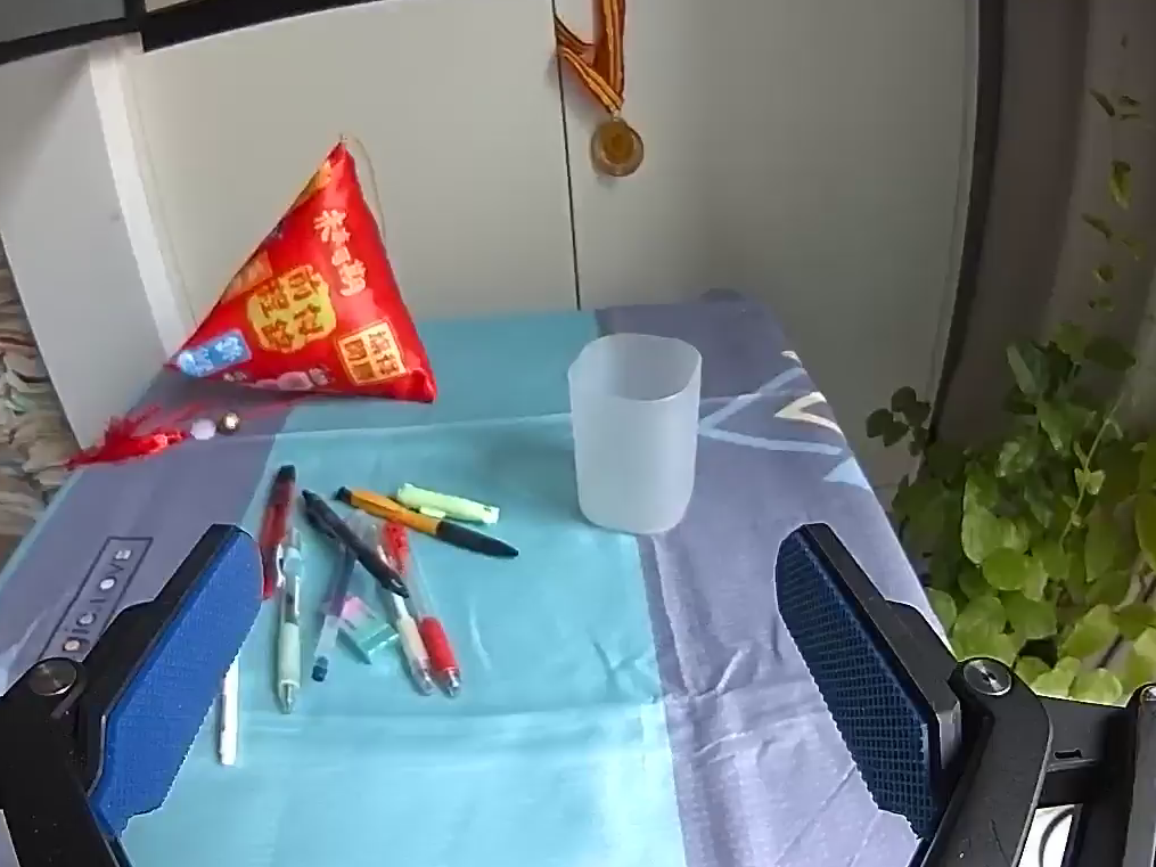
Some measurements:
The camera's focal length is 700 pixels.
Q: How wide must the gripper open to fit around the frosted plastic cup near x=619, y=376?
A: 6.6 cm
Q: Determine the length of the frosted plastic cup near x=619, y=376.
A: 11.4 cm
